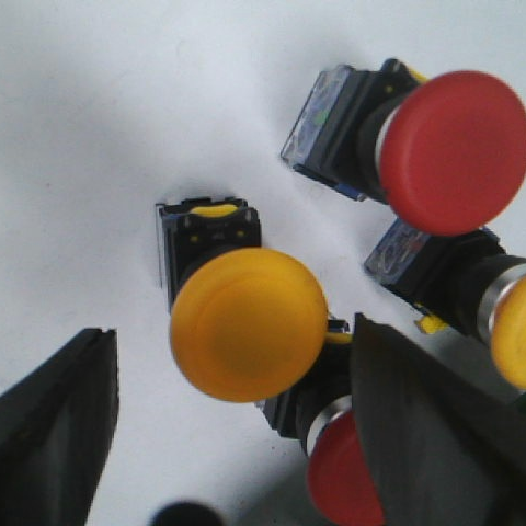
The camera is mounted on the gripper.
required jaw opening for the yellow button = 3.8 cm.
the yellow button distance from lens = 12.6 cm.
